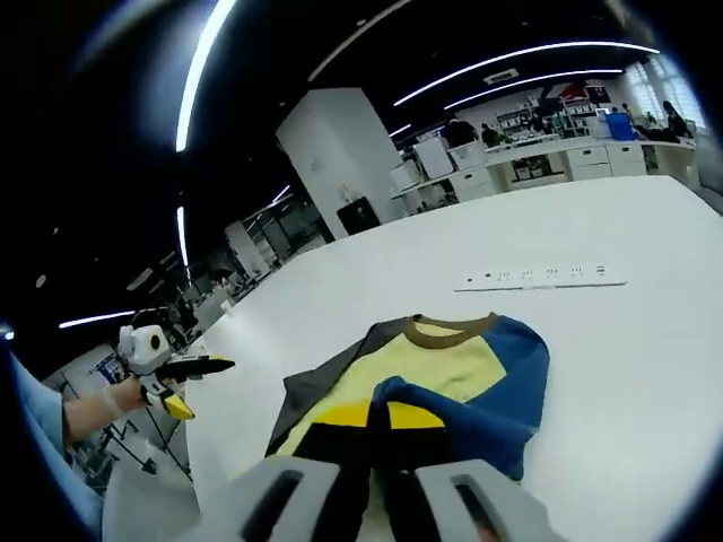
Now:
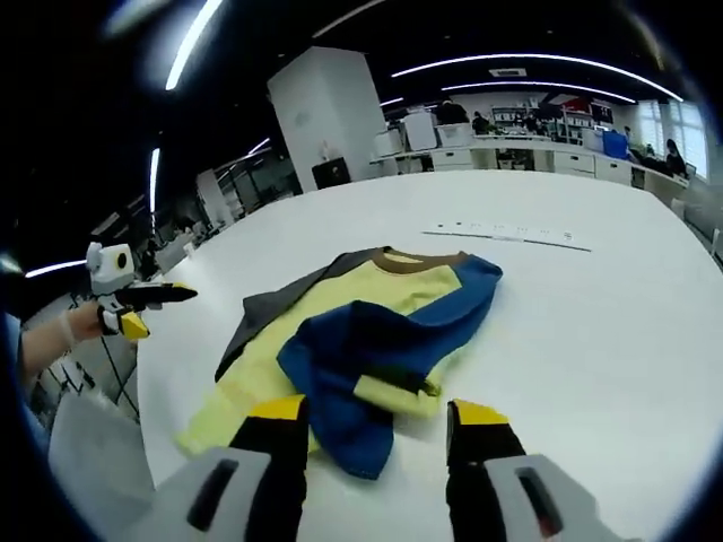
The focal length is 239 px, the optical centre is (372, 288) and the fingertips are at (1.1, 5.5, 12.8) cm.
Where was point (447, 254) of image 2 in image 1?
[479, 317]
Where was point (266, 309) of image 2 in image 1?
[307, 391]
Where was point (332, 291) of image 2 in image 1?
[370, 371]
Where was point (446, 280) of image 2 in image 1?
[482, 354]
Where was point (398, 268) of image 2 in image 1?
[431, 342]
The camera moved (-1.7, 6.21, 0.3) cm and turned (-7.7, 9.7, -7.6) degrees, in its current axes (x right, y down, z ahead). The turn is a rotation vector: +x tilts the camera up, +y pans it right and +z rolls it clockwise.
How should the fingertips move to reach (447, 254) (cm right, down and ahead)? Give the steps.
In image 1: (479, 317)
Lens distortion: too large to triangulate
Estimated depth ≈ 32.9 cm
Right of the camera ≈ 10.7 cm
Down from the camera ≈ -4.8 cm
Offset = (right, down, depth) - fingertips = (10.7, -4.8, 32.9) - (1.1, 5.5, 12.8) = (9.6, -10.3, 20.1) cm
Between the fingers? no
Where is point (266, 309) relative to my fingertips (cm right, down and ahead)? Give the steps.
In image 1: (307, 391)
Lens distortion: too large to triangulate
Estimated depth ≈ 31.1 cm
Right of the camera ≈ -15.0 cm
Down from the camera ≈ 3.1 cm
Offset = (right, down, depth) - fingertips = (-15.0, 3.1, 31.1) - (1.1, 5.5, 12.8) = (-16.1, -2.4, 18.3) cm
Between the fingers? no
